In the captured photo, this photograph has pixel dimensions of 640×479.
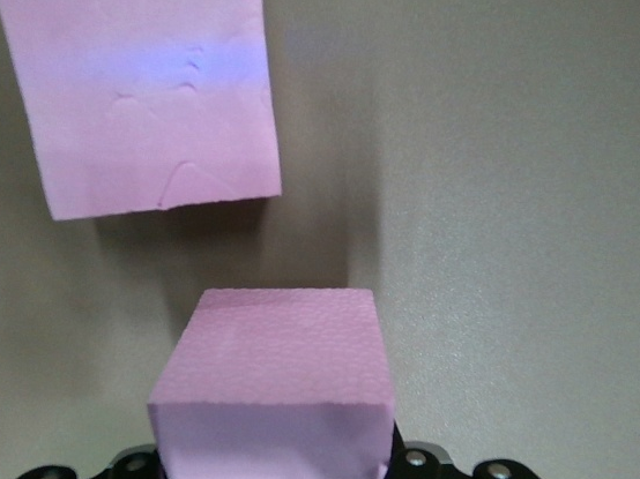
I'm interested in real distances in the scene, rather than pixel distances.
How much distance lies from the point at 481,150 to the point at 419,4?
57mm

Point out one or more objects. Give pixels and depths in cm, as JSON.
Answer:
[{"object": "pink block", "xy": [275, 408], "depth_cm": 10.0}]

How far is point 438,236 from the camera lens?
0.178 metres

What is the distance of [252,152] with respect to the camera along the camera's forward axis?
11.4 centimetres

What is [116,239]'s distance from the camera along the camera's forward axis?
177 mm

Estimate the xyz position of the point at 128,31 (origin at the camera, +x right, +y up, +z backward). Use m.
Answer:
(-0.045, 0.049, -0.106)

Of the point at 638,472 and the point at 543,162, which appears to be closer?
the point at 543,162

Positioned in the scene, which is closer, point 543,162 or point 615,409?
point 543,162

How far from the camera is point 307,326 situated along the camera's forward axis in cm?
13.3

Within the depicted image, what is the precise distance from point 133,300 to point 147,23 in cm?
11.6

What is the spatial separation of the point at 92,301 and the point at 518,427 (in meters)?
0.194

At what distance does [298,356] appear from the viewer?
11.8 centimetres

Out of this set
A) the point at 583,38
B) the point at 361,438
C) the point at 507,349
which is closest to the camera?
the point at 361,438

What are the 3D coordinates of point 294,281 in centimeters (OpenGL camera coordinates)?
(-1.1, -1.7, -18.2)

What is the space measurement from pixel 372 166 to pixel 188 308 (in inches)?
3.72

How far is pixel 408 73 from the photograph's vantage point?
0.537ft

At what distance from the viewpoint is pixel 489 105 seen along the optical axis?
16.6 cm

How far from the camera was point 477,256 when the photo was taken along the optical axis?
180mm
